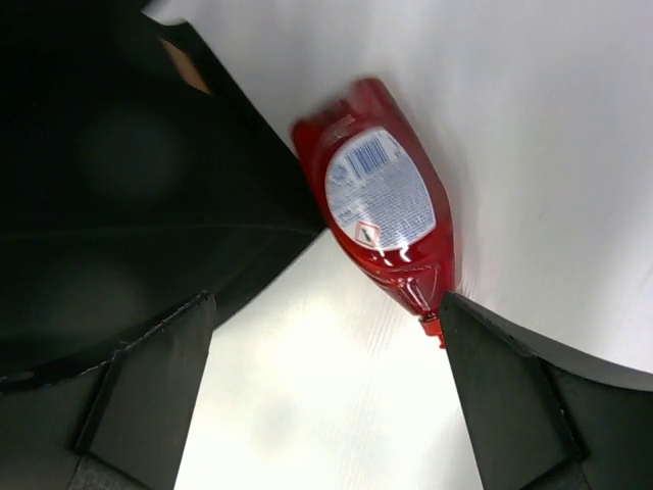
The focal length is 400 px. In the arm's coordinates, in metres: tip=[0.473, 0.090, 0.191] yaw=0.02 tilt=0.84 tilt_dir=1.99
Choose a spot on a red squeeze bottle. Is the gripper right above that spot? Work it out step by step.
Red squeeze bottle: at (374, 184)
Going straight down, the gripper lands at: (406, 256)
Error right in the picture ≈ -0.021 m
Error up in the picture ≈ 0.048 m
Picture right, in the arm's axes = (cos(yaw), sin(yaw)) = (cos(0.02), sin(0.02)) = (1.000, 0.020)
Picture up, in the arm's axes = (-sin(yaw), cos(yaw)) = (-0.020, 1.000)
Move = error right × picture right + error up × picture up = -0.021 × (1.000, 0.020) + 0.048 × (-0.020, 1.000) = (-0.022, 0.048) m
New position = tip + move = (0.473, 0.090) + (-0.022, 0.048) = (0.451, 0.138) m
Length of the move = √((-0.022)² + 0.048²) = 0.053 m
Lined up (within 0.02 m)? 0.053 ≥ 0.02, so no
